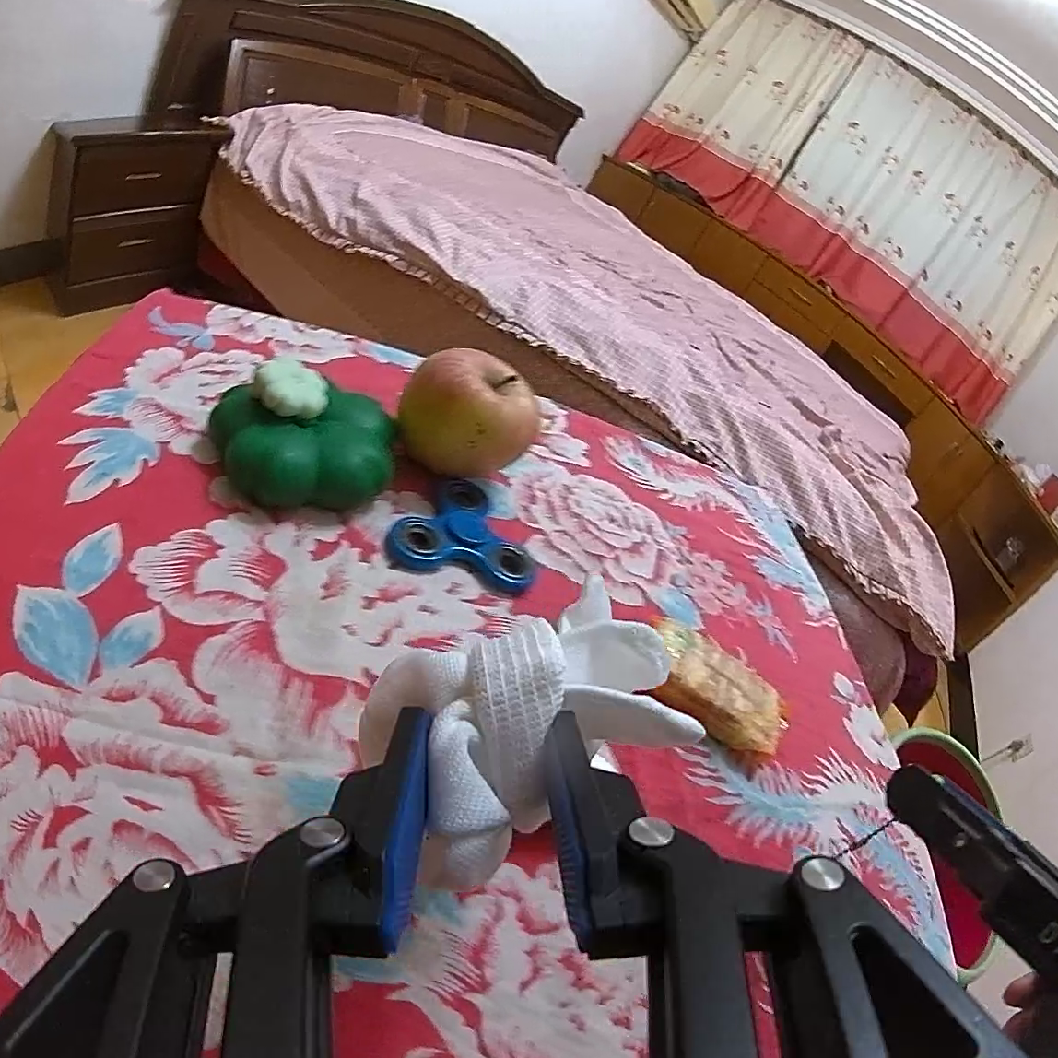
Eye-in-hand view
- Would cropping away the left half of the photo leave the green pepper toy in it?
- No
- If the wrist camera rolled 180 degrees about its lens axis, on which side of the blue fidget spinner would the green pepper toy appear, right or left?
- Right
